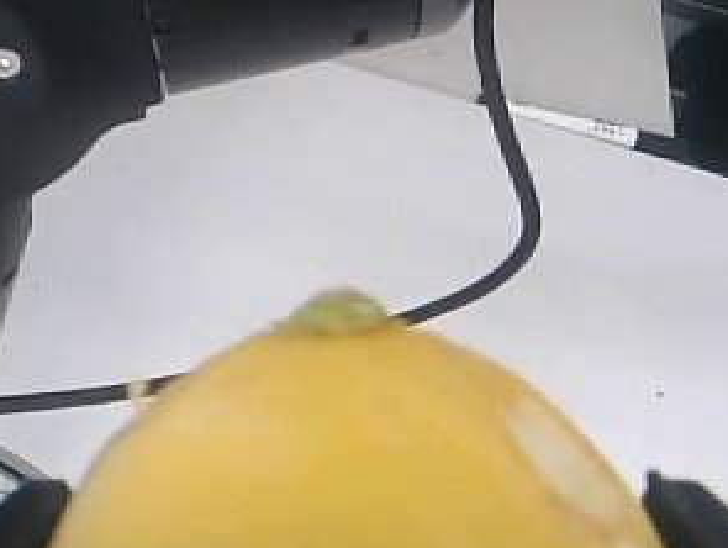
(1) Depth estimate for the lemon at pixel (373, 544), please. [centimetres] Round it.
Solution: The camera is 9 centimetres from the lemon at pixel (373, 544).
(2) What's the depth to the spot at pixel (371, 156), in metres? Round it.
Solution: Around 0.64 metres.
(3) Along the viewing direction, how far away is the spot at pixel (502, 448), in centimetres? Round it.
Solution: Looks like 9 centimetres.
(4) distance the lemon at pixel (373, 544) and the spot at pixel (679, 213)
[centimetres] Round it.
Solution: The distance is about 62 centimetres.
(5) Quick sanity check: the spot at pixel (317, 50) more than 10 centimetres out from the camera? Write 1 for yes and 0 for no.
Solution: 1
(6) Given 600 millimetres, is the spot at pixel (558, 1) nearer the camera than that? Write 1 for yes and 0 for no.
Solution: 0
